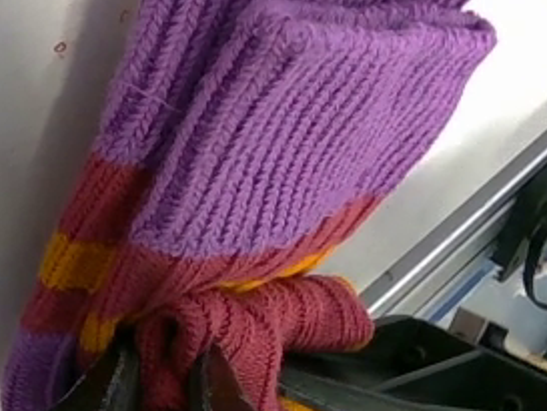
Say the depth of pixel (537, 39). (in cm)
About 27.6 centimetres.

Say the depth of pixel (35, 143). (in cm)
About 11.8 centimetres.

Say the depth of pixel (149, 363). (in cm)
About 13.2 centimetres.

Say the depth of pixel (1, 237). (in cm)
About 12.3 centimetres.

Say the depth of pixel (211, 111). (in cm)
About 11.2 centimetres.

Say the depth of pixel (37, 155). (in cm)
About 12.0 centimetres.

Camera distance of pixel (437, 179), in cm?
Pixel (437, 179) sits about 27.9 centimetres away.

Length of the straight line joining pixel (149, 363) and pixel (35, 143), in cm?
About 4.2 centimetres.

